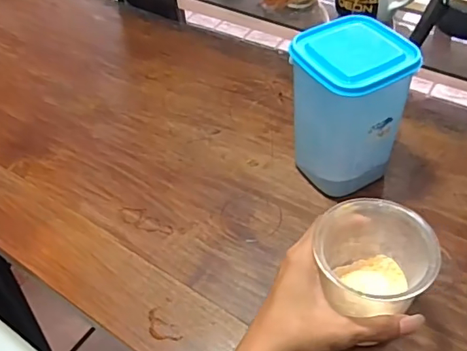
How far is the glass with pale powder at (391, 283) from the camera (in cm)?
39.4
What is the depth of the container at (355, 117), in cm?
49.8
